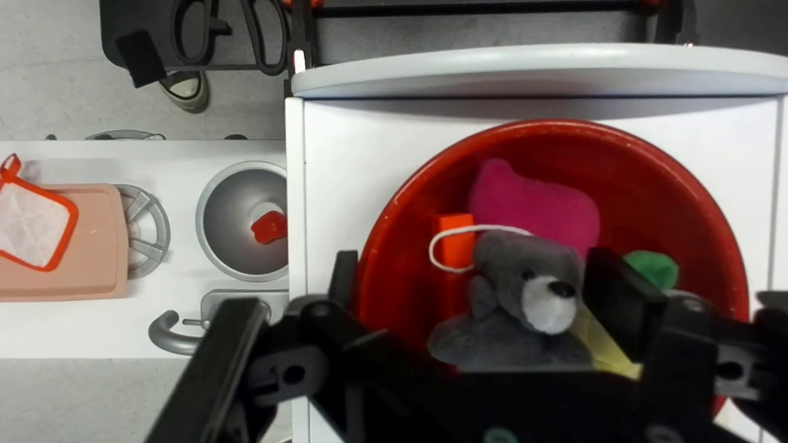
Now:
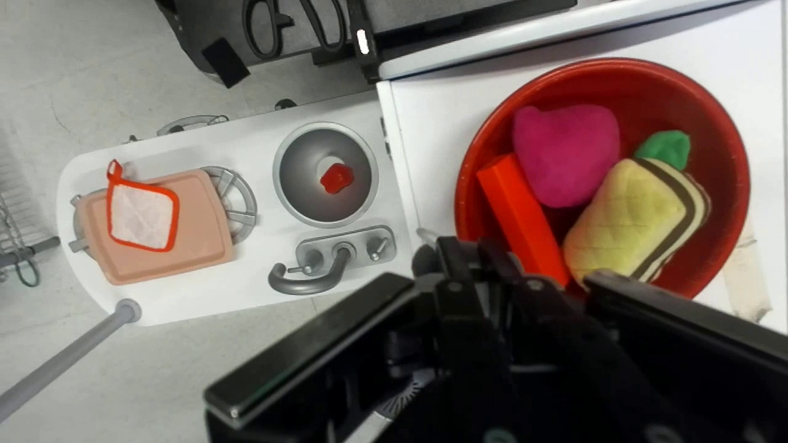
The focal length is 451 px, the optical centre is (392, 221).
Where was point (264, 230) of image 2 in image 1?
[171, 269]
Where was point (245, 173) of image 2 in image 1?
[165, 200]
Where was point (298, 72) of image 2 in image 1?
[267, 116]
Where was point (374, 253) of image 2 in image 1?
hidden
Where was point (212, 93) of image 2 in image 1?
[172, 117]
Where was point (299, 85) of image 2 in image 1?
[265, 129]
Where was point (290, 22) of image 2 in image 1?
[228, 30]
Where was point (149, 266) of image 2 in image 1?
[21, 285]
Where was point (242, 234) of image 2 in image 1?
[144, 269]
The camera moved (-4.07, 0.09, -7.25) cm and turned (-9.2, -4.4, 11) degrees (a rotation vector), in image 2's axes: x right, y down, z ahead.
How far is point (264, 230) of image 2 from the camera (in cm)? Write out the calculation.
In image 1: (171, 269)
Lens distortion: small
Corrected for the turn = (171, 269) rotated by (9.2, 4.4, -11) degrees = (220, 233)
Shift in x = 220 − 264 = -44 px
Pixels from centre = 220 − 392 = -172 px
Depth = (focal length × move right − pixels from centre × move ahead) ÷ shift = (451 × (-4.07) − (-172) × (-7.25)) ÷ (-44) = (-1835.57 − 1247) ÷ (-44) = -3082.57 ÷ (-44) = 70.1 cm
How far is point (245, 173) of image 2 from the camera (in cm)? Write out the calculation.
In image 1: (165, 200)
Lens distortion: small
Corrected for the turn = (165, 200) rotated by (9.2, 4.4, -11) degrees = (198, 169)
Shift in x = 198 − 245 = -47 px
Pixels from centre = 198 − 392 = -194 px
Depth = (focal length × move right − pixels from centre × move ahead) ÷ shift = (451 × (-4.07) − (-194) × (-7.25)) ÷ (-47) = (-1835.57 − 1406.5) ÷ (-47) = -3242.07 ÷ (-47) = 69.0 cm
